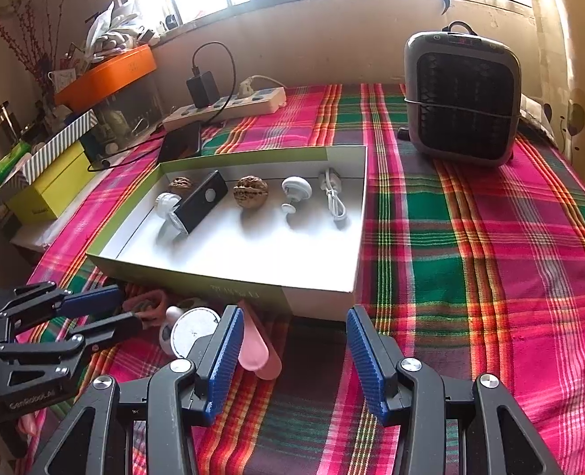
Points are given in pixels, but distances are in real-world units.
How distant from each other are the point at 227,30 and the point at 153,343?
61.9cm

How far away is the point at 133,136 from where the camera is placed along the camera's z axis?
21.62 inches

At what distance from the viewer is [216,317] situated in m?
0.15

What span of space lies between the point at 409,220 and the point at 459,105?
0.406 feet

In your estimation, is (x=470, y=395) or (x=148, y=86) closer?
(x=470, y=395)

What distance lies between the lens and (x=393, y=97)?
1.319ft

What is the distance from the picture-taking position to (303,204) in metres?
0.24

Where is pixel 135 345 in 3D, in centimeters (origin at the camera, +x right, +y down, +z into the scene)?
(-12.0, 8.2, 17.3)

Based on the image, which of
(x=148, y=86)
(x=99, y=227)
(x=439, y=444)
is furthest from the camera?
(x=148, y=86)

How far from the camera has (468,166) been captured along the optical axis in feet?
0.78

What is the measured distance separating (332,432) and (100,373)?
18.0 cm

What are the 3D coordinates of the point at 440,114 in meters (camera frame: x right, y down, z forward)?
(0.139, -0.117, 0.212)

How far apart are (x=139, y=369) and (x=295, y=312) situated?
0.405ft

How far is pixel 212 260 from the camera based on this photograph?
8.55 inches

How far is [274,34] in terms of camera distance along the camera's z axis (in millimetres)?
463

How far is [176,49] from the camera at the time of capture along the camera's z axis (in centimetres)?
51.1

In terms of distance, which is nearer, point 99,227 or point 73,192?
point 99,227

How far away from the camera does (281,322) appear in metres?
0.17

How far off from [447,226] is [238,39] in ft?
1.89

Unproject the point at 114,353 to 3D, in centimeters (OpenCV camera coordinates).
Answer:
(-14.3, 9.2, 17.0)

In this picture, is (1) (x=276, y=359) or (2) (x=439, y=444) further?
(1) (x=276, y=359)

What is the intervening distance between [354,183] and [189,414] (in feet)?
0.74

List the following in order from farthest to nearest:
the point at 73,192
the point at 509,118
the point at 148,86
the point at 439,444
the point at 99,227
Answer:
the point at 148,86 → the point at 73,192 → the point at 99,227 → the point at 509,118 → the point at 439,444
